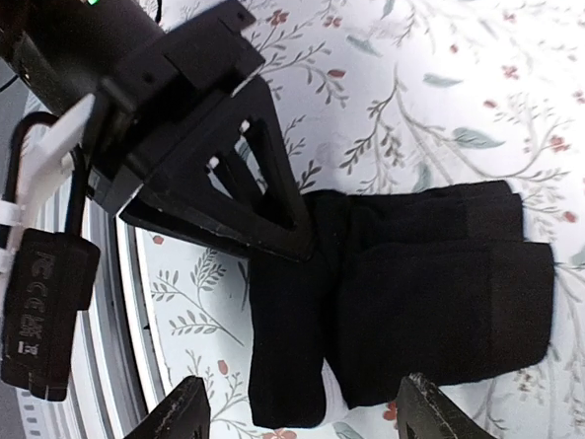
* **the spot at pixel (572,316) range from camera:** 12.9 centimetres
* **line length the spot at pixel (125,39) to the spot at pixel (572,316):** 23.5 centimetres
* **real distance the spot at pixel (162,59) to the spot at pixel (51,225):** 22.9 centimetres
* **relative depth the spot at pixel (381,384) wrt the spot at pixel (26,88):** -18.9 centimetres
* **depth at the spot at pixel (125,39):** 9.3 centimetres
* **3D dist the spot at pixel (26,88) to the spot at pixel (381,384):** 49.1 centimetres
